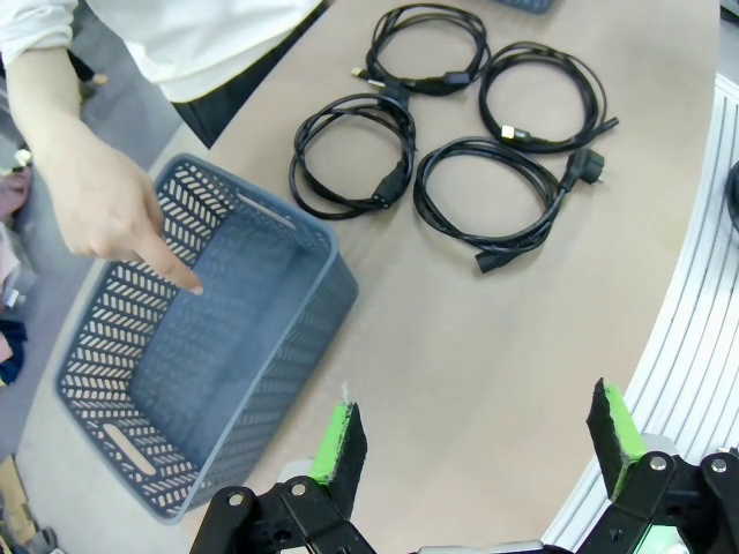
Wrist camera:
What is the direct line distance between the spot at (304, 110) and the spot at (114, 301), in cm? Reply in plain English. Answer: approx 34.3 cm
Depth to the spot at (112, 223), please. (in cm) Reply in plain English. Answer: It's roughly 26.8 cm from the lens.
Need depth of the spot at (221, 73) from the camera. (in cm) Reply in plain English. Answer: Approximately 54.7 cm.
